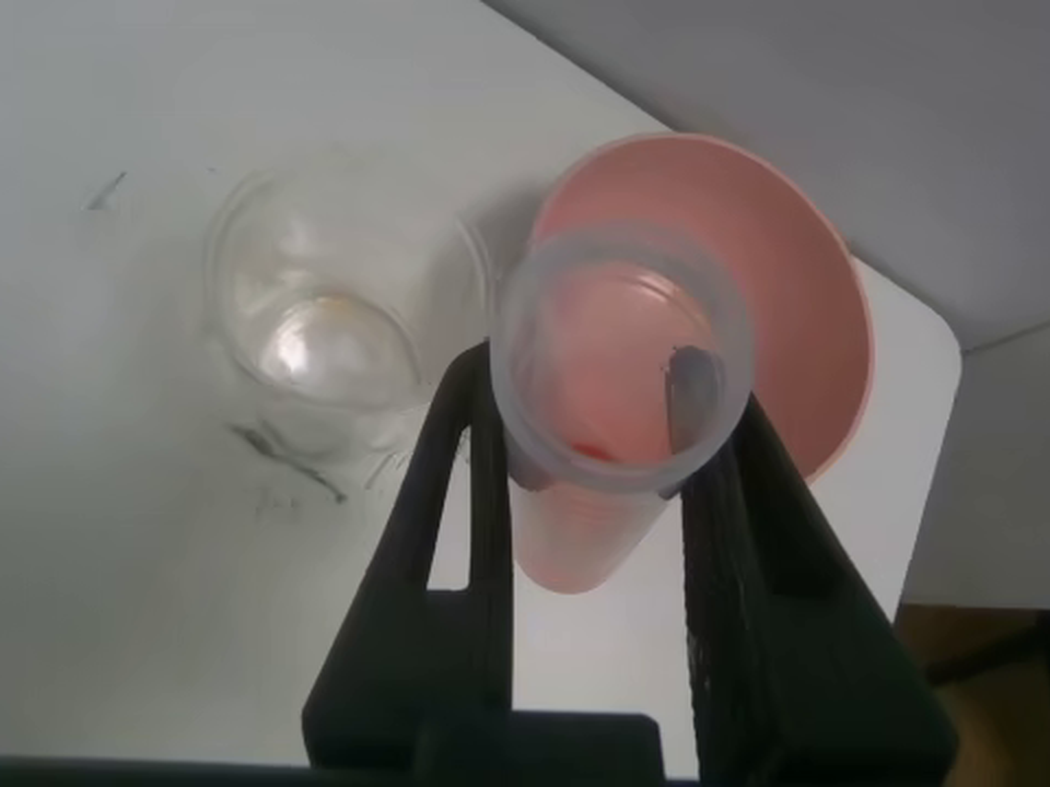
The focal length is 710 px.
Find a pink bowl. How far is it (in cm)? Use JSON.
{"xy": [679, 182], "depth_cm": 30.6}
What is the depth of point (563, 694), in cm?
29.5
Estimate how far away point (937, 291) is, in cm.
39.6
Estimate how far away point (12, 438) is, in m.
0.26
